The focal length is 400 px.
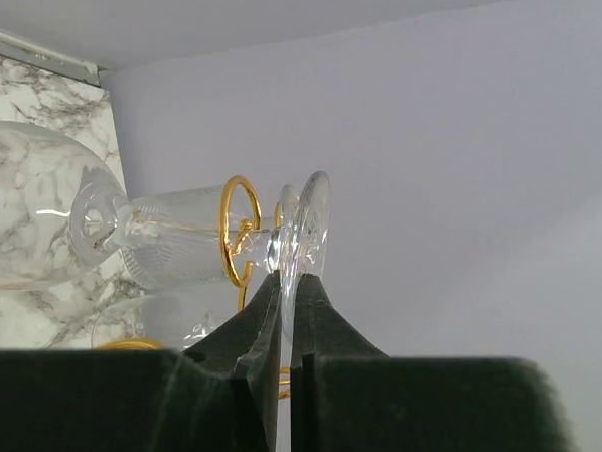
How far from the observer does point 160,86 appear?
66.0 centimetres

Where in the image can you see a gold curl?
[240,229]

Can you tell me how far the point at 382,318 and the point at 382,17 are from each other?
462mm

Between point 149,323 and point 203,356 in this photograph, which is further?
point 149,323

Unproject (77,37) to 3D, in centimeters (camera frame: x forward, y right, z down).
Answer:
(52.7, -29.5, -24.8)

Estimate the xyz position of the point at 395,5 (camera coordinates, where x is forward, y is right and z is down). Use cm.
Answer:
(52.9, 12.7, -29.7)

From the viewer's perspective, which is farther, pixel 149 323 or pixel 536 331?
pixel 149 323

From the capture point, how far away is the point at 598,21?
52.9 centimetres

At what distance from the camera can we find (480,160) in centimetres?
58.5

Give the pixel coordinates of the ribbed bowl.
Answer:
[178,247]

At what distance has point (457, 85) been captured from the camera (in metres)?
0.577

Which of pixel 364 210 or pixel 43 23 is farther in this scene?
pixel 364 210

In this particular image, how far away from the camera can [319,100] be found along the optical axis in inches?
24.37

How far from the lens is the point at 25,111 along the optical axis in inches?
19.08

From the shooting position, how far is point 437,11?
1.845 feet

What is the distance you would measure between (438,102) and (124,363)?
0.627 metres

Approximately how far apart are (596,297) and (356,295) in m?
0.362

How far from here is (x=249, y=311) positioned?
10.2 cm

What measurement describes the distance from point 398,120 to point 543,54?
21.8 centimetres
